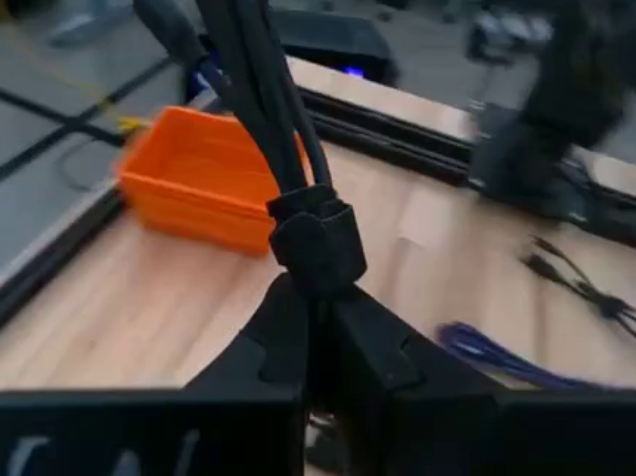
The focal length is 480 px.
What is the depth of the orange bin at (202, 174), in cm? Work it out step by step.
Physical span ≈ 12.4 cm
Opposite edges: (185, 237), (216, 114)
Span in the image = sqrt((216 - 185)^2 + (237 - 114)^2) = 127 px
Distance = focal length * physical span / span in the image = 480 * 12.4 / 127 = 46.9 cm
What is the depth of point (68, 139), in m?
1.902
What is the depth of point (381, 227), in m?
0.490
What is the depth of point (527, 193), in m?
0.518
